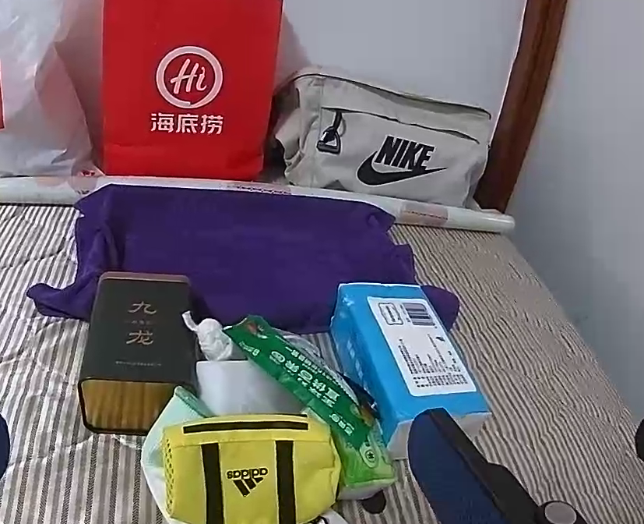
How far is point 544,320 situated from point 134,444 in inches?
20.60

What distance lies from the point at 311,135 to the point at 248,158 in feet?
0.318

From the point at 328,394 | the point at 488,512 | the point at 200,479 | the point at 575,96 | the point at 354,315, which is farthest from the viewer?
the point at 575,96

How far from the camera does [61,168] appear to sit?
1.773 ft

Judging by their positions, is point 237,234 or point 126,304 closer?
point 126,304

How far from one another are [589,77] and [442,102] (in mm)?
300

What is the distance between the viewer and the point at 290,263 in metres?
0.539

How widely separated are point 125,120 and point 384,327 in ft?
1.404

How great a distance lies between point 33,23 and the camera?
17.07 inches

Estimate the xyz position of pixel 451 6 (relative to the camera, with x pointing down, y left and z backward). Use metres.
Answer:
(-0.423, -0.240, -0.712)

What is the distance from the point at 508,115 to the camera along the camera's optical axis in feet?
2.779

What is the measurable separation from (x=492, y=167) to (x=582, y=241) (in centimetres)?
24.5

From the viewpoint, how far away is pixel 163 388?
0.292 metres

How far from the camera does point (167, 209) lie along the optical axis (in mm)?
549

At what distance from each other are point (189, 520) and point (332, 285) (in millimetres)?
314

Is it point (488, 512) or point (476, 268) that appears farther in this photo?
point (476, 268)

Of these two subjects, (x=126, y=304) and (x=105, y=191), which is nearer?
(x=126, y=304)

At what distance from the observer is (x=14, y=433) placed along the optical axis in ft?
0.913

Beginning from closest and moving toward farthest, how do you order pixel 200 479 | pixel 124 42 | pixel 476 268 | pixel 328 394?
pixel 200 479, pixel 328 394, pixel 124 42, pixel 476 268

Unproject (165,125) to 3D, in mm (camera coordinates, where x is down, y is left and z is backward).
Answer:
(-183, 201, -591)

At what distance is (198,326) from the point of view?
33.3 centimetres

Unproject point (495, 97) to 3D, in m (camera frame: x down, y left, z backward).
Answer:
(-0.306, -0.345, -0.840)

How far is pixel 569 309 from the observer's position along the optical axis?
772mm
